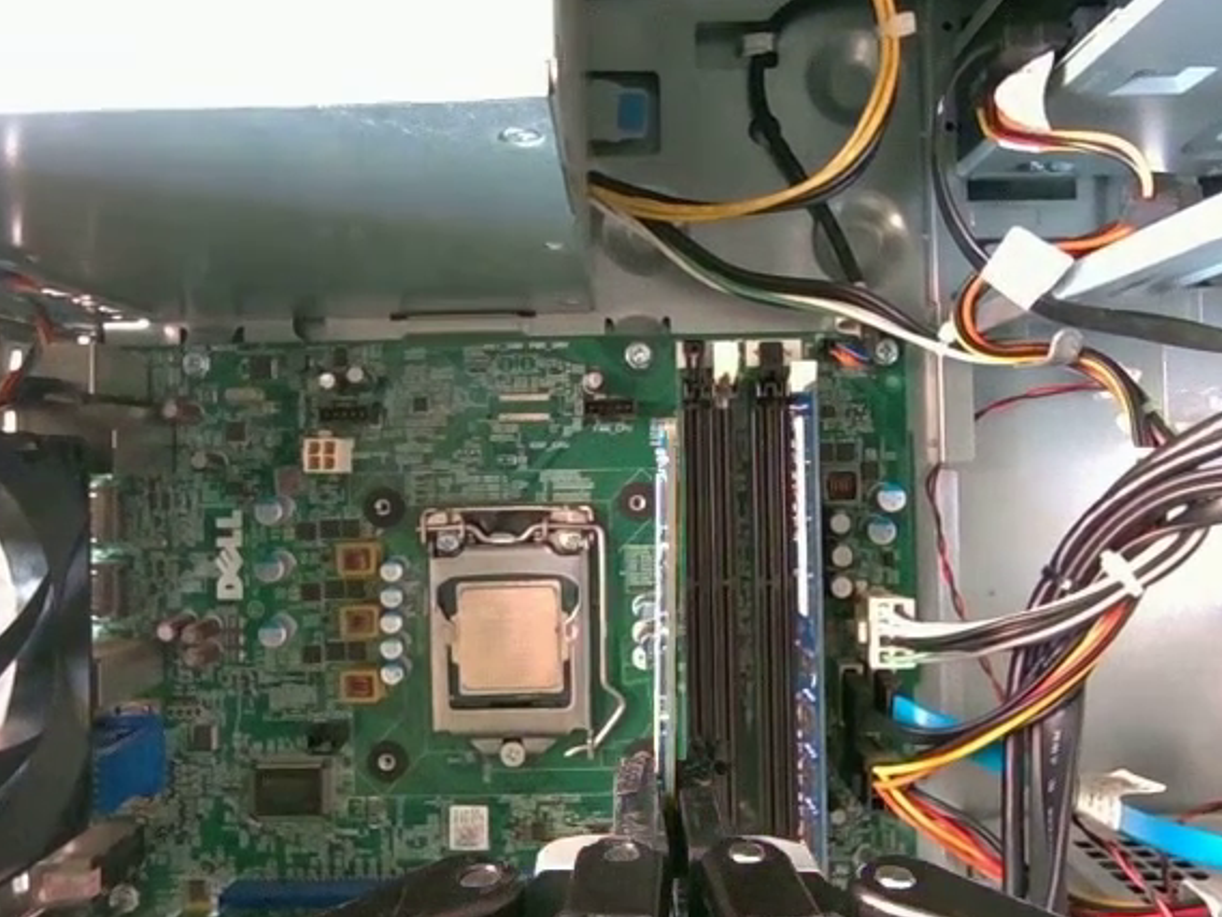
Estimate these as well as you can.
Prompt: Is the CPU socket small enough across to fit a 3 in opening? Write 1 for yes and 0 for no.
Response: 1

Prompt: Please estimate how far the CPU socket located at (515, 603) lies from the black fan located at (7, 496). In inches, please. Number only.
Response: 5.0

